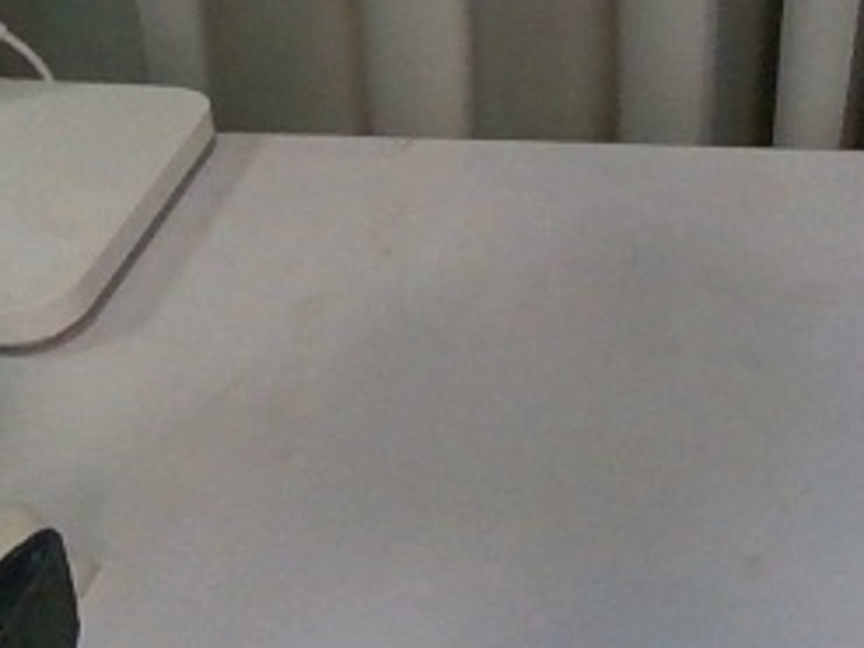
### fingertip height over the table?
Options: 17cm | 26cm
17cm

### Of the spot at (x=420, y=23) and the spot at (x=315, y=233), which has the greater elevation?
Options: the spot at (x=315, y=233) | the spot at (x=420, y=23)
the spot at (x=420, y=23)

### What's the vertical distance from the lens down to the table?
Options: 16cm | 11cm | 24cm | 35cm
24cm

